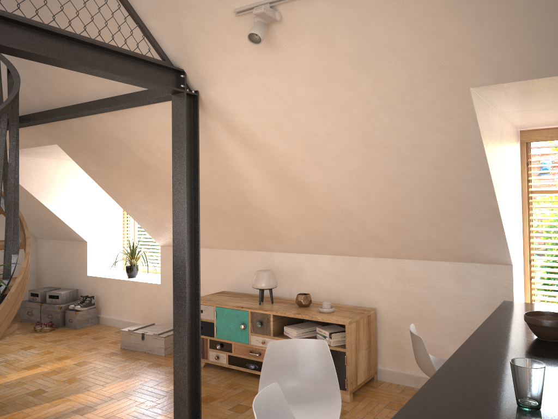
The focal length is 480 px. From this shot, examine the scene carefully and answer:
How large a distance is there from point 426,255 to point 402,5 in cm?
228

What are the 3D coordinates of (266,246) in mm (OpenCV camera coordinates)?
(-125, 589, 4916)

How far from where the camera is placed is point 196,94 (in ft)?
11.2

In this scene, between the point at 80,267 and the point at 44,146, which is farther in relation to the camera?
the point at 80,267

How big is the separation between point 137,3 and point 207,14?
0.48 m

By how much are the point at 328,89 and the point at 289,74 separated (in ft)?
0.86

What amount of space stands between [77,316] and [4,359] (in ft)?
3.99

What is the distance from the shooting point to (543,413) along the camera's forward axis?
1.50 m

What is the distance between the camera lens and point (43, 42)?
253cm

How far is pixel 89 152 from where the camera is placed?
15.4 ft

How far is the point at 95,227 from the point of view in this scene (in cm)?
679

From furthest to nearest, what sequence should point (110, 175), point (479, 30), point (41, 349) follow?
point (41, 349) → point (110, 175) → point (479, 30)

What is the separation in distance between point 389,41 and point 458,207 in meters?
1.42

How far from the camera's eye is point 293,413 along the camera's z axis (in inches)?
86.6

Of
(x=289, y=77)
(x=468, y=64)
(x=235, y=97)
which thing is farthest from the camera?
(x=235, y=97)

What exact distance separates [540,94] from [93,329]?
564cm

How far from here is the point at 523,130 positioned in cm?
423

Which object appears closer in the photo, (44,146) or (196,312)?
(196,312)

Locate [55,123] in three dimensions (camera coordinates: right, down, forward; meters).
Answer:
(-2.08, -0.61, 4.48)

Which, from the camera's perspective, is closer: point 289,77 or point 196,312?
point 289,77

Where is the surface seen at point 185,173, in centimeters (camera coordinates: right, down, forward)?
(-64, -11, 330)

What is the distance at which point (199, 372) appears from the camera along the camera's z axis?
337cm

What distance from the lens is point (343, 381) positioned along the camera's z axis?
385 cm
